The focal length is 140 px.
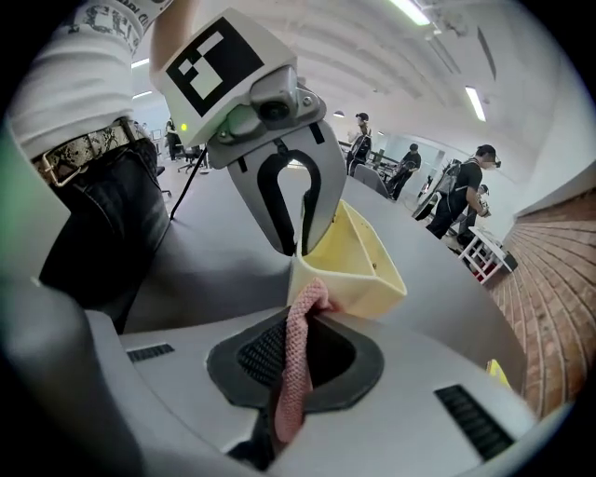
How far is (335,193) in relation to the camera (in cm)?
11.0

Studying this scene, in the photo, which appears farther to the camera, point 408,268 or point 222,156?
point 408,268

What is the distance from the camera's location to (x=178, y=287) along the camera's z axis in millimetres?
151

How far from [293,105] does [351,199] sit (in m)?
0.473

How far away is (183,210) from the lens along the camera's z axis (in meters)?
0.280

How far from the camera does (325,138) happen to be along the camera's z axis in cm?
9.3

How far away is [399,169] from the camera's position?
243.3 cm

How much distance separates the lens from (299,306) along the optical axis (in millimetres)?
86

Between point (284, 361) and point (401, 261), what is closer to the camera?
point (284, 361)

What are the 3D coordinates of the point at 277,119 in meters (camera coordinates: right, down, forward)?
(-0.016, -0.081, 0.081)

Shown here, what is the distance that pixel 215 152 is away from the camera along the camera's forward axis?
103mm

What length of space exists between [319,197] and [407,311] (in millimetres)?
226

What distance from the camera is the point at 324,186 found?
0.109 m

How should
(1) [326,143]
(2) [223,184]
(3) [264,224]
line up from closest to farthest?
(1) [326,143] < (3) [264,224] < (2) [223,184]

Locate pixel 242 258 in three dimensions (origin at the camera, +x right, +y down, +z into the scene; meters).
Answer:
(-0.091, 0.035, 0.212)

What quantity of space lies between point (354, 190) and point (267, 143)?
60.3 centimetres

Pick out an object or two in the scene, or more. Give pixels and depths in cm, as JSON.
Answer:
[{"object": "cloth", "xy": [296, 359], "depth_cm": 7.2}]
